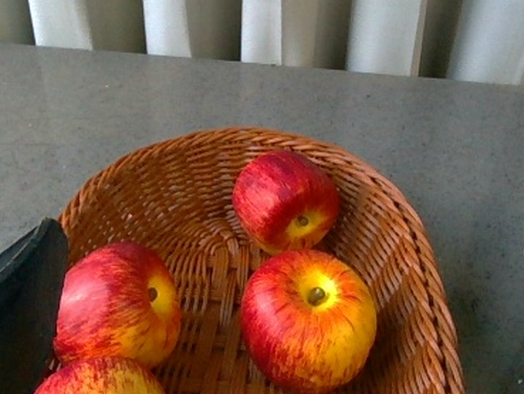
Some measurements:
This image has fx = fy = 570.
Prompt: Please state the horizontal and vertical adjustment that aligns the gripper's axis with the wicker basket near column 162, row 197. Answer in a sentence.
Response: The gripper should go 2.6 inches to the left and 7.7 inches down.

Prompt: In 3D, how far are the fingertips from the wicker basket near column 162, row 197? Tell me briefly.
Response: 13.2 inches from the fingertips.

